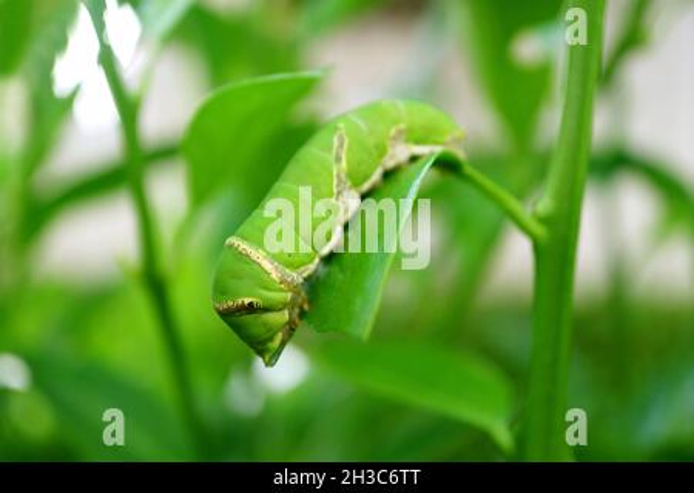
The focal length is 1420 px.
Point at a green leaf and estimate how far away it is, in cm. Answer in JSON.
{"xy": [426, 379], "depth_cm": 20.9}
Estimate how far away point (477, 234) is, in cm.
27.2
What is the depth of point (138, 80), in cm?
20.9
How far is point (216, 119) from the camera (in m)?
0.189
